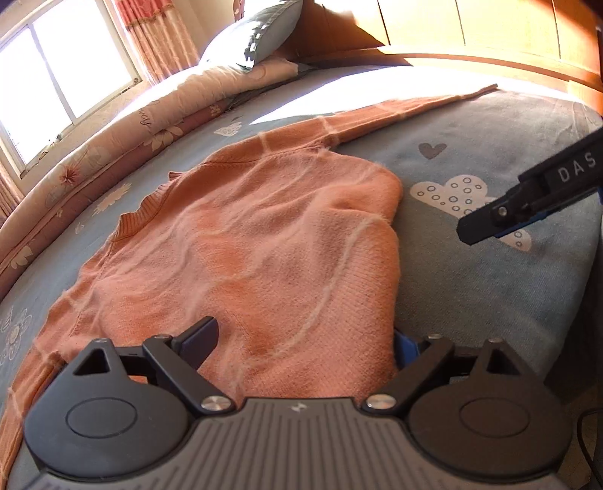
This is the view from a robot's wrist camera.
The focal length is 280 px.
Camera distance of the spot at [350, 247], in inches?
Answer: 7.3 in
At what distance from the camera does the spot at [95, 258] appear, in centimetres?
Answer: 40.9 cm
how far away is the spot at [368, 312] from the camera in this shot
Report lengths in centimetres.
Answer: 15.0 cm
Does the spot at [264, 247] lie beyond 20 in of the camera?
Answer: no
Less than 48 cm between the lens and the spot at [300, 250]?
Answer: yes
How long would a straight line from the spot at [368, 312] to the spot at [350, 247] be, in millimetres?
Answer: 51 mm
